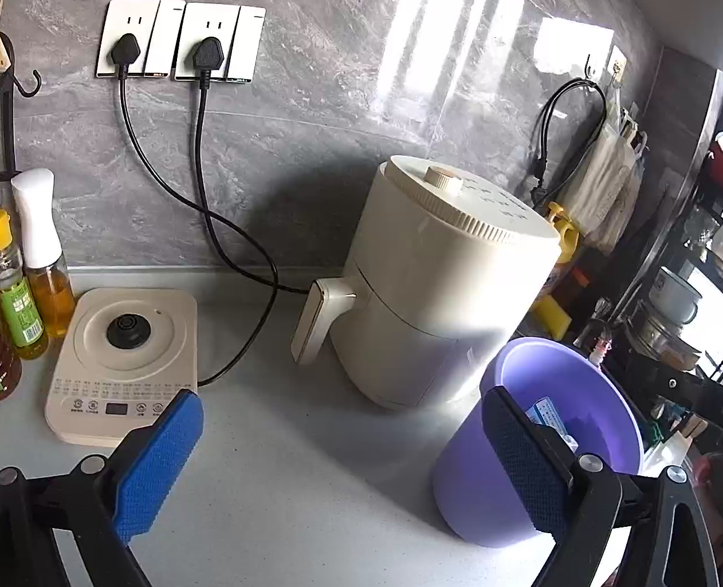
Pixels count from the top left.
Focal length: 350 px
Q: Can you tell me which is farther away, the spot at pixel <141, 106> or the bucket at <489, 492>?
A: the spot at pixel <141, 106>
Q: depth check: the spot at pixel <355, 62> beyond the wall sockets at <181, 41>?
A: yes
Q: From the camera, how far is the cream air fryer at <444, 282>? (Unit: cm) Roughly is fine.
A: 31 centimetres
Q: Tell me how far into the scene the spot at pixel <278, 227> sits, measured from the camera. (Unit: cm) Roughly is fine.
A: 46 centimetres
Q: If I'm looking through this camera, how far away is the spot at pixel <468, 201>? (Unit: cm) Roughly is fine.
A: 32 centimetres
Q: I want to know how far the spot at pixel <412, 516> is from the camera. (Unit: cm) Roughly is fine.
A: 31 centimetres
Q: what is distance of the spot at pixel <266, 201> to the camera
(Unit: cm) Roughly is fine.
A: 43 centimetres
Q: What distance separates the spot at pixel <413, 310> from the camera? (Unit: cm) Roughly is fine.
A: 34 centimetres
